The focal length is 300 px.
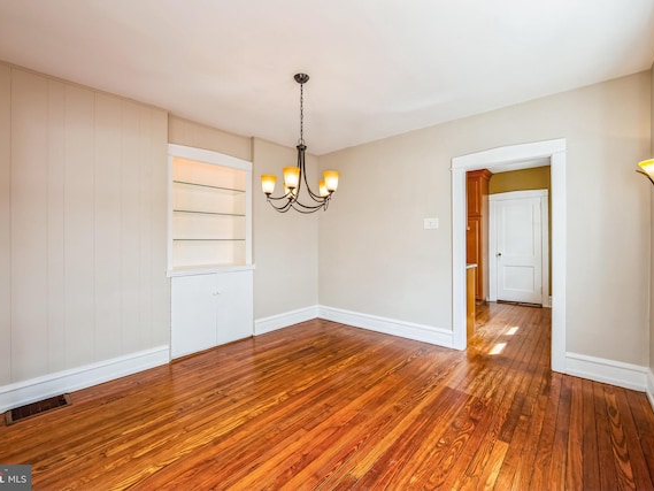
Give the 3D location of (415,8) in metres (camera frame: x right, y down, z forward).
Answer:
(0.54, -1.47, 1.87)

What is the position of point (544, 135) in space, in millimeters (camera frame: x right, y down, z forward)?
(2148, -1093, 3029)

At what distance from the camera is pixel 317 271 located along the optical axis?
5.08 metres

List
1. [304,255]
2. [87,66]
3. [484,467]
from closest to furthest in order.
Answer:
[484,467] → [87,66] → [304,255]

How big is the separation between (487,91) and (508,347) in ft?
9.43

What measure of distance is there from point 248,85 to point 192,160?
1.27 m

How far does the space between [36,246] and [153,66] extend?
178cm

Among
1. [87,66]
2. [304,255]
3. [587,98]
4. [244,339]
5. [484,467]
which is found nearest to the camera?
[484,467]

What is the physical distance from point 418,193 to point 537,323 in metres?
2.86

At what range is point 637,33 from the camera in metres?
2.14

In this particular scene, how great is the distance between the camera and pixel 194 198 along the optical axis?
382 cm

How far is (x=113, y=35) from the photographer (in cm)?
203

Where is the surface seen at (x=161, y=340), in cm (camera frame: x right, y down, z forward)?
(-180, 103, 320)

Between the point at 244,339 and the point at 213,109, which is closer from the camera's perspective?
the point at 213,109

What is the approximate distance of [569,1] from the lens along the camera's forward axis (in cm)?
186

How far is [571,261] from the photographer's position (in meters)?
2.90

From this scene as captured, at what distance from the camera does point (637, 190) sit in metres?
2.60

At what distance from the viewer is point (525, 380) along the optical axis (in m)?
2.83

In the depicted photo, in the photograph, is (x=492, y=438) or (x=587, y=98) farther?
(x=587, y=98)

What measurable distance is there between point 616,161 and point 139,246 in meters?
4.55

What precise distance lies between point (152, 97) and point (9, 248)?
1.80 m

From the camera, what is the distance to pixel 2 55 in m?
2.22

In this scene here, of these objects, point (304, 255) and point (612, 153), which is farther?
point (304, 255)
